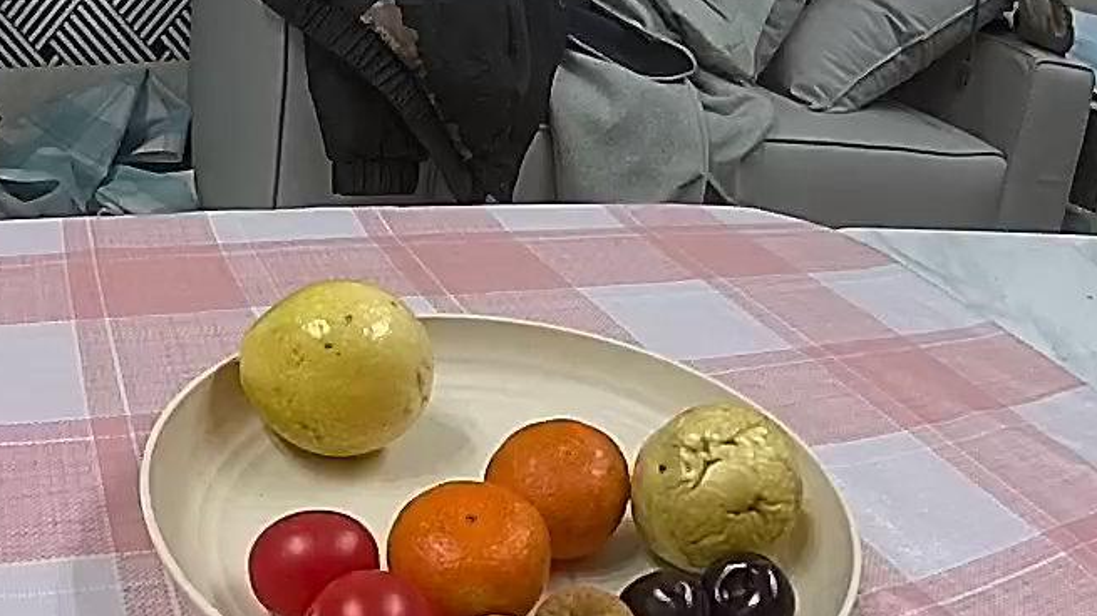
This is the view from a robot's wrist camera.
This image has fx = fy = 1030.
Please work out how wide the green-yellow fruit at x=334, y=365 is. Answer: around 5.2 centimeters
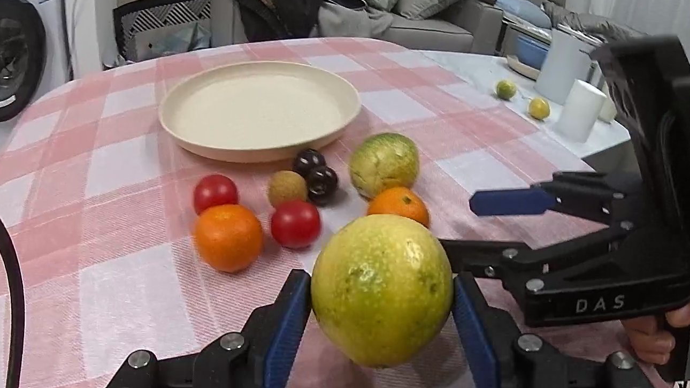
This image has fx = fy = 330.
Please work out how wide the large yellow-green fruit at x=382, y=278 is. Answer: around 5.0 centimeters
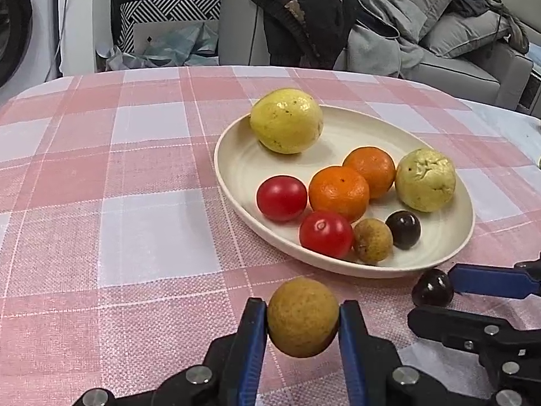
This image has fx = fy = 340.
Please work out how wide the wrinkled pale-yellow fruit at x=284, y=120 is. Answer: around 5.2 centimeters
